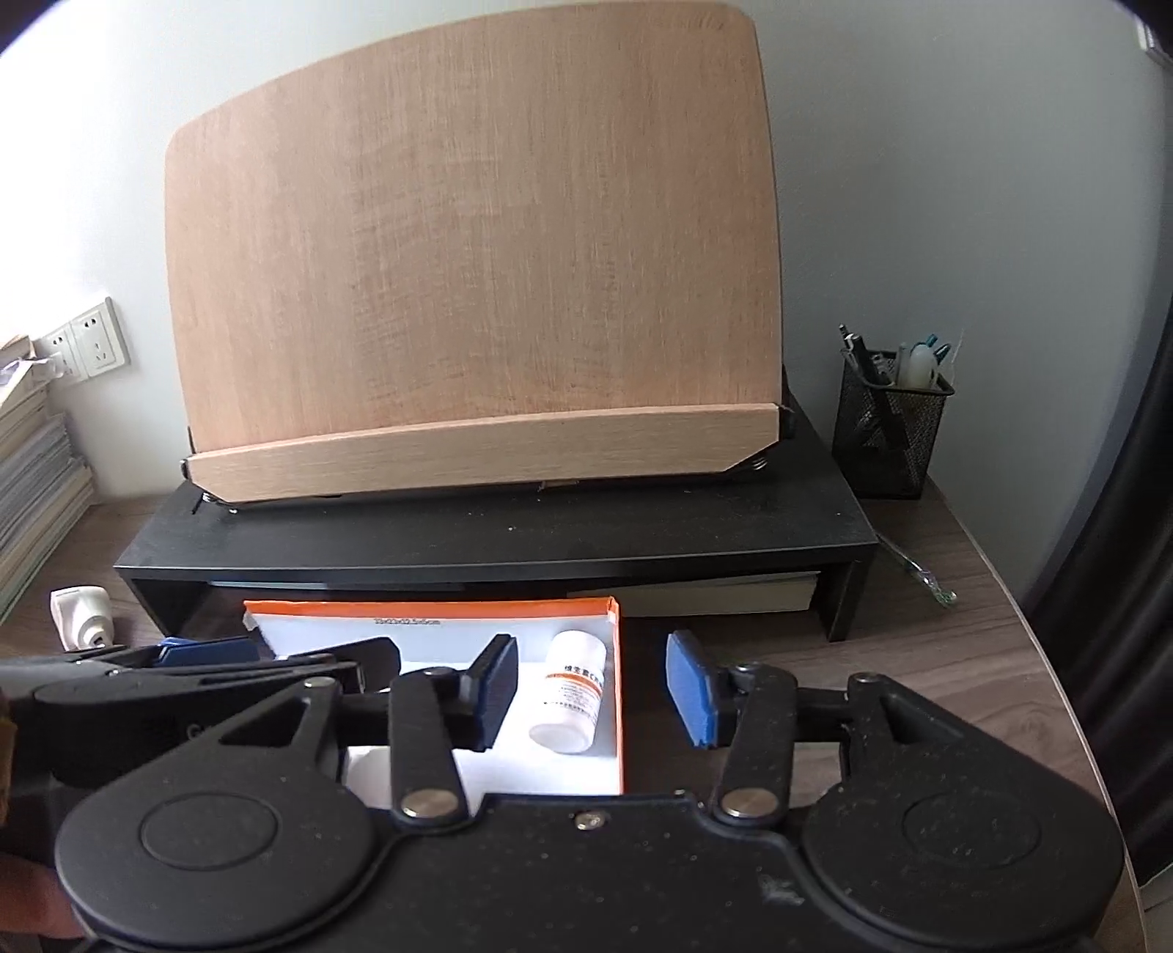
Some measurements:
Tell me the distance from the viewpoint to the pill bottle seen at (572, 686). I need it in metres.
Estimated at 0.250m.

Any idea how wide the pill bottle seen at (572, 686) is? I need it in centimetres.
Somewhere near 2.9cm.

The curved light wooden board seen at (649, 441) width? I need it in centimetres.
Close to 3.6cm.

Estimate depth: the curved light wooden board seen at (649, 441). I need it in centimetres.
Around 28.3cm.

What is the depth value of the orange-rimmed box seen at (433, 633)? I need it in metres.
It's roughly 0.285m from the lens.

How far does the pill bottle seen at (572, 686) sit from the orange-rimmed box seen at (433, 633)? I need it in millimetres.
~86mm

